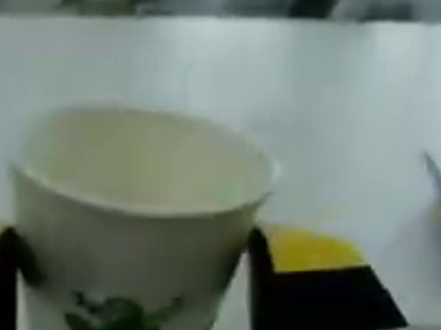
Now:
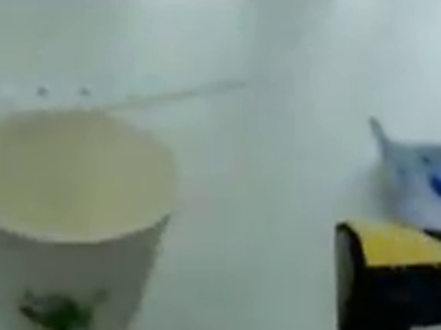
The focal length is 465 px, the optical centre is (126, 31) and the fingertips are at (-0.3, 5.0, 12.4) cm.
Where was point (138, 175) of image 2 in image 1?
[217, 166]
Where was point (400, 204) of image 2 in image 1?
out of view
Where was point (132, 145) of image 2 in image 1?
[207, 137]
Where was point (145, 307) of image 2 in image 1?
out of view
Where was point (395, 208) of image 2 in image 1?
out of view
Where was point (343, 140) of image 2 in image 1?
[387, 182]
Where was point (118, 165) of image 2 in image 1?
[196, 158]
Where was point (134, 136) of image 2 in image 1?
[209, 129]
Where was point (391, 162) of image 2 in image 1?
out of view
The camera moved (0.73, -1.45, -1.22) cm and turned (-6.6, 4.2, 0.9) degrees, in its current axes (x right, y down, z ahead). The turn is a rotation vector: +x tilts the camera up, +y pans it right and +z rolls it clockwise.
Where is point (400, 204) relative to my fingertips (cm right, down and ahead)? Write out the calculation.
In image 1: out of view, so can't triangulate
Depth by eye ≈ 22.1 cm
Right of the camera ≈ 15.8 cm
Down from the camera ≈ 10.0 cm
From the fingertips = (right, down, depth) − fingertips = (15.8, 10.0, 22.1) − (-0.3, 5.0, 12.4) = (16.1, 5.0, 9.7) cm
Between the fingers? no
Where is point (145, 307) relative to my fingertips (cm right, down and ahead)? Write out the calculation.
In image 1: out of view, so can't triangulate
Depth by eye ≈ 16.6 cm
Right of the camera ≈ 0.7 cm
Down from the camera ≈ 11.3 cm
From the fingertips = (right, down, depth) − fingertips = (0.7, 11.3, 16.6) − (-0.3, 5.0, 12.4) = (1.0, 6.3, 4.2) cm
Between the fingers? no
